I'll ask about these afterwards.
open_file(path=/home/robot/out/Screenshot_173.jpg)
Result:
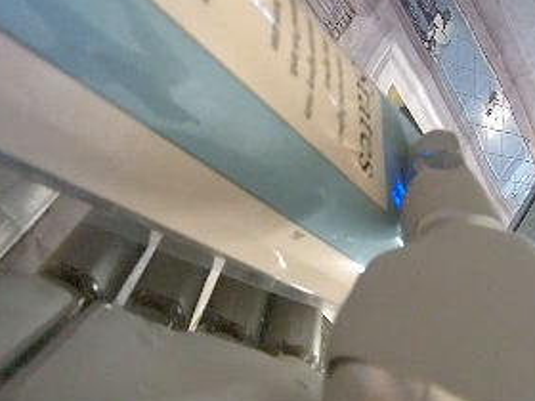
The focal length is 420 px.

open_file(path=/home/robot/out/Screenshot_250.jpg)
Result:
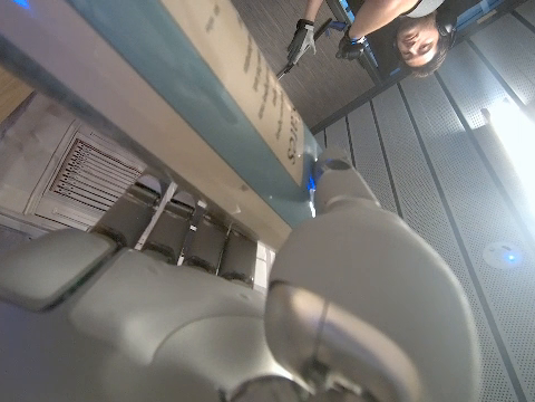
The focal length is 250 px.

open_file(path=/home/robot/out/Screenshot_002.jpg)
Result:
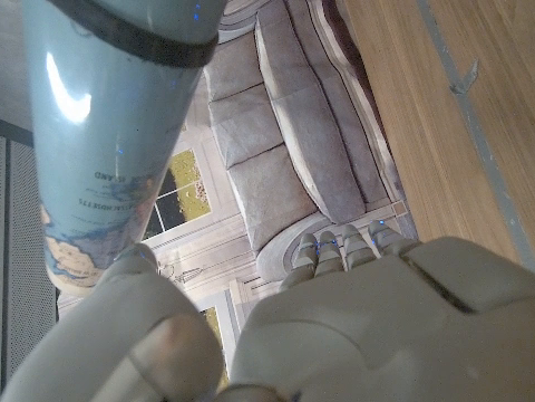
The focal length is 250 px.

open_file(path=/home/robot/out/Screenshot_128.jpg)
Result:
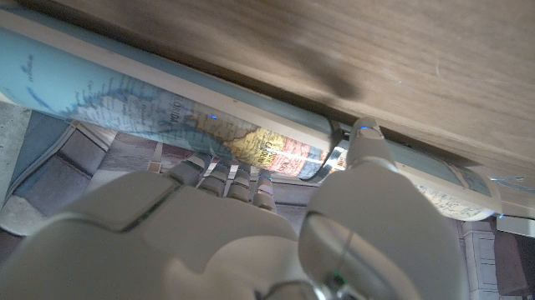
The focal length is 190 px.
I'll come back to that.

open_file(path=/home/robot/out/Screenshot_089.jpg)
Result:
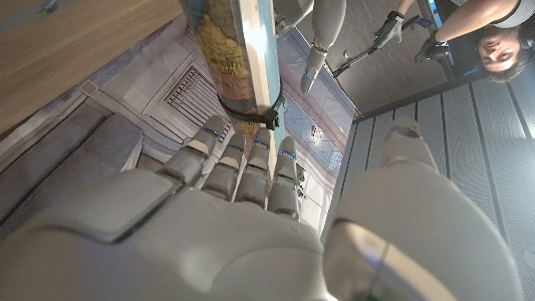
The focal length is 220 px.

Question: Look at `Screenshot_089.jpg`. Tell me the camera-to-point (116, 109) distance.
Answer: Roughly 573 millimetres from the viewpoint.

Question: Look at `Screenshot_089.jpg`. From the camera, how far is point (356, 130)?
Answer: I'd estimate 2105 millimetres.

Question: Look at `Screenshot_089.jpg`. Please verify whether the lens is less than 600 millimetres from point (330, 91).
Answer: No.

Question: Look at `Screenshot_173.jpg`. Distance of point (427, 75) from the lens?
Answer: I'd say 773 millimetres.

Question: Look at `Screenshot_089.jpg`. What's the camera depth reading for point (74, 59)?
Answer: I'd say 441 millimetres.

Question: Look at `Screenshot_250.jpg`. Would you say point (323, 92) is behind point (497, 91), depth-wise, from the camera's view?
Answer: Yes.

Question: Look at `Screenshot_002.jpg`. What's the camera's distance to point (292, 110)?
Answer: Estimated at 589 millimetres.

